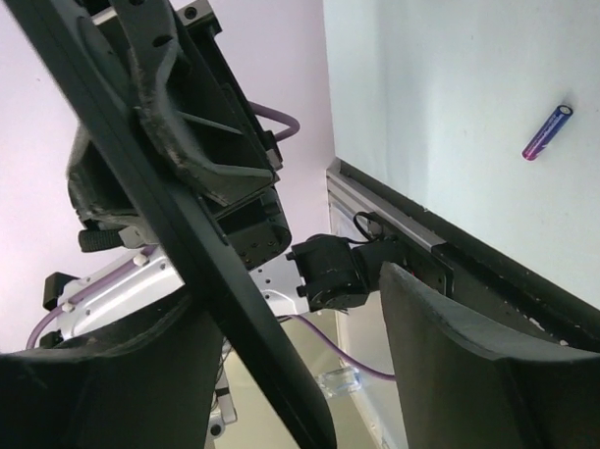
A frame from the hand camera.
lens-to-point [442, 374] distance (metres): 0.083
point [93, 339] range from camera (metres): 0.078
distant one of point [548, 260], point [211, 222]: point [548, 260]
3D distance between point [93, 339] and point [138, 130] (metres): 0.047
closer one (point [482, 108], point [90, 27]): point [90, 27]
point [548, 260] to point [482, 108] dist (metres): 0.131
measured depth of point [138, 130] (metres): 0.091
Euclidean distance point [211, 222] to point [90, 27] (metres): 0.057
